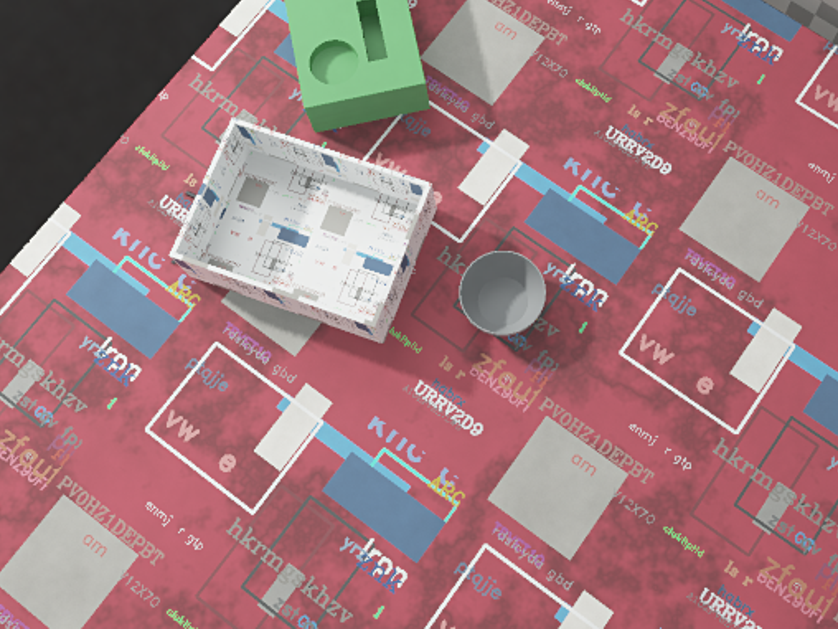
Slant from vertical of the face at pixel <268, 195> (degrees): 90
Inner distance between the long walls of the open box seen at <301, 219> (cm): 13.6
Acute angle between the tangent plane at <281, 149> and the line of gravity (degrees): 0
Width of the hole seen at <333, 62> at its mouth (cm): 4.8
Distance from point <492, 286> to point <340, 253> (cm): 15.1
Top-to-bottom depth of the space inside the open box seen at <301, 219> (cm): 6.6
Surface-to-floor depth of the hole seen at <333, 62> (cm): 1.3
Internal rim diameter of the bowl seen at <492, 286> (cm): 7.8
